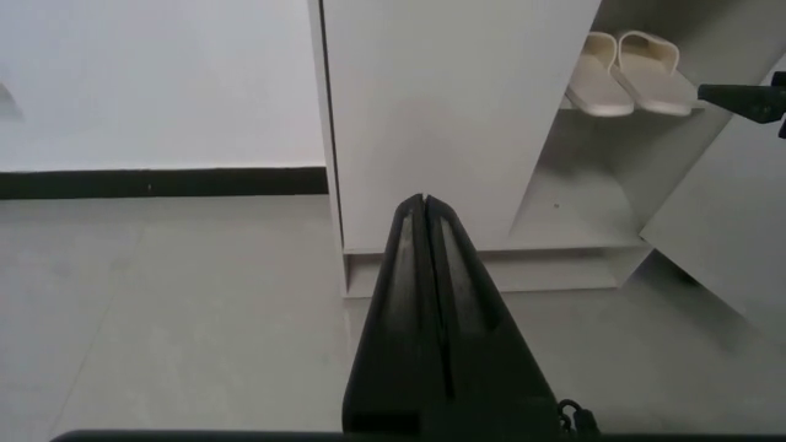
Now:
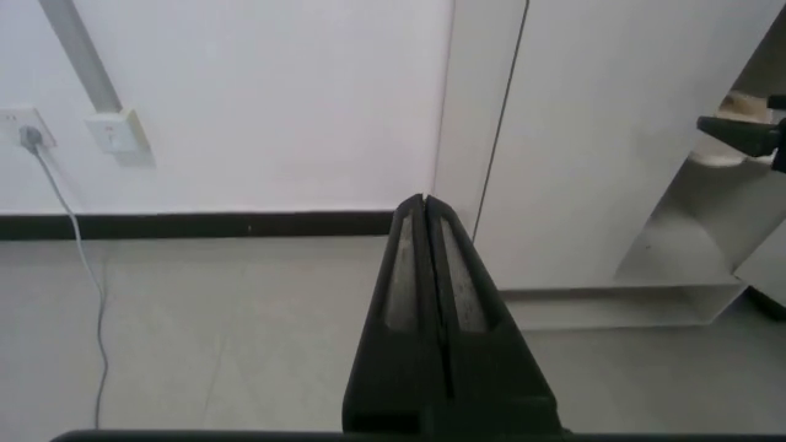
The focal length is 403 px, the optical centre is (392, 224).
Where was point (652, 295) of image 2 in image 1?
[567, 257]
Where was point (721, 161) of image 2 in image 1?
[607, 108]
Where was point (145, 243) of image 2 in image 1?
[35, 203]
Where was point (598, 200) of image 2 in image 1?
[462, 153]
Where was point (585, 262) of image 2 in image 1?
[468, 222]
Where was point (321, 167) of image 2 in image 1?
[206, 120]
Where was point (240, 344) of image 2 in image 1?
[122, 308]
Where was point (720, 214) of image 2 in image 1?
[634, 170]
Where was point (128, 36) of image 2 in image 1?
out of view
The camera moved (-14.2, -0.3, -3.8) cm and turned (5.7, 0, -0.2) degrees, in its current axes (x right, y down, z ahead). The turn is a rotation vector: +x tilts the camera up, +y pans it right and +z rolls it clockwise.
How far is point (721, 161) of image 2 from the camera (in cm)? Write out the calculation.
In image 1: (607, 108)
Lens distortion: small
With the camera's turn undone = (607, 108) rotated by (-5.7, 0, 0.2) degrees = (602, 151)
Parallax in x = 602 - 721 = -119 px
Pixels from centre = 602 - 392 = 210 px
Depth = (focal length * move right - pixels from centre * move ahead) / parallax = (403 * (-14.2) - 210 * (-3.8)) / (-119) = (-5722.6 - (-798)) / (-119) = -4924.6 / (-119) = 41.4 cm
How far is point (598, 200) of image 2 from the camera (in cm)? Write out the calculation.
In image 1: (462, 153)
Lens distortion: small
With the camera's turn undone = (462, 153) rotated by (-5.7, 0, 0.2) degrees = (461, 194)
Parallax in x = 461 - 598 = -137 px
Pixels from centre = 461 - 392 = 69 px
Depth = (focal length * move right - pixels from centre * move ahead) / parallax = (403 * (-14.2) - 69 * (-3.8)) / (-137) = (-5722.6 - (-262.2)) / (-137) = -5460.4 / (-137) = 39.9 cm
